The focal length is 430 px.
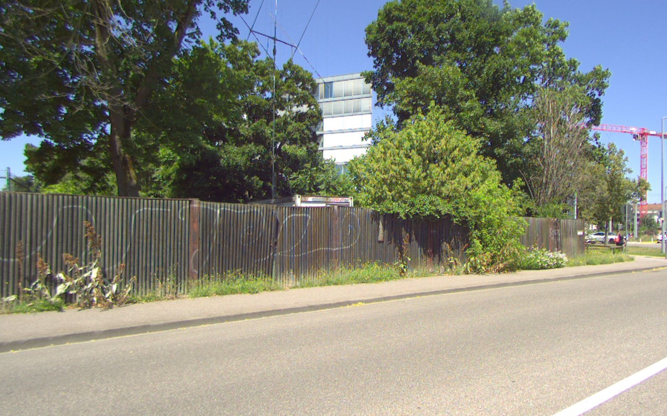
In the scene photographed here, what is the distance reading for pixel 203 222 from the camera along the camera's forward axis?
9753 mm

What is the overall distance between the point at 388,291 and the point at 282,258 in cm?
285

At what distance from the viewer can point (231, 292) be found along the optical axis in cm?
931

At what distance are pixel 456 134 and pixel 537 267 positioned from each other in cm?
635

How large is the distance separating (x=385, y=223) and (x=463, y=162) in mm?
7778

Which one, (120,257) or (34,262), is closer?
(34,262)

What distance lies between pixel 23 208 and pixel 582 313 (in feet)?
33.5

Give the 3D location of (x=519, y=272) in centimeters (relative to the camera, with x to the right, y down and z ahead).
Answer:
(615, 205, 1422)

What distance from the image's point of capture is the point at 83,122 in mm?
14919

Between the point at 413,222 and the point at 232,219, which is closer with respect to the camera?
the point at 232,219

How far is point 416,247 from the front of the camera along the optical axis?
14056 millimetres

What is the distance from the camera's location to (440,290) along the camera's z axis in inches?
418

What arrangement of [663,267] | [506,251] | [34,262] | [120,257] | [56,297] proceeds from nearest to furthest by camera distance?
[34,262] < [56,297] < [120,257] < [506,251] < [663,267]

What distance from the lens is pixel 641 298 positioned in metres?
9.46

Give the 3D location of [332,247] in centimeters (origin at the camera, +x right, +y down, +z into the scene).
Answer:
(-3, 106, 1189)

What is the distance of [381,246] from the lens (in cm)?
1307

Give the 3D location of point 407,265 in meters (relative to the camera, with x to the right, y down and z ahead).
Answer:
(2.35, 1.77, 13.65)

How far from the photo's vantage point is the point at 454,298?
9.45 m

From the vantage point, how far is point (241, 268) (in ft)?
33.7

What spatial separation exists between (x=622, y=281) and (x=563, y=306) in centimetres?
595

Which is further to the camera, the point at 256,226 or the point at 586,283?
the point at 586,283

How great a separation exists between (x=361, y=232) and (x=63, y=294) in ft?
24.6

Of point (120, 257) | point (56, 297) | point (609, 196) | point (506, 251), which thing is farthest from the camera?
point (609, 196)
